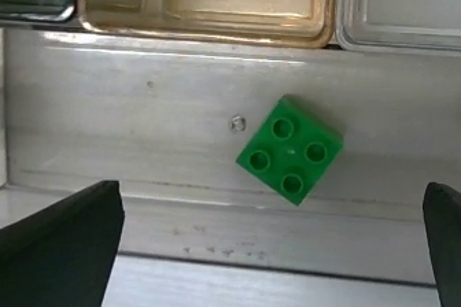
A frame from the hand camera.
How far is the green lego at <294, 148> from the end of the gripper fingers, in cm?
6.5 centimeters in a straight line.
